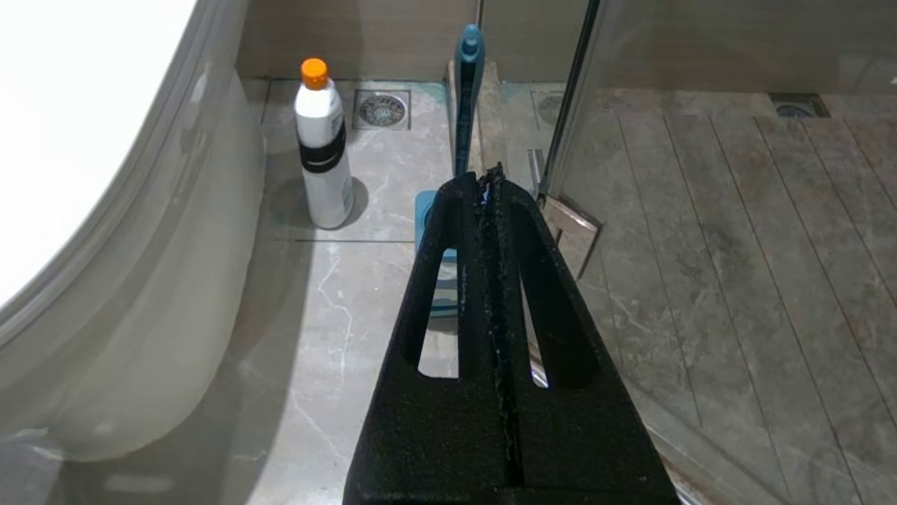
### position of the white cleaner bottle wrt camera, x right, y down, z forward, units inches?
(-4.9, -5.5, 28.4)

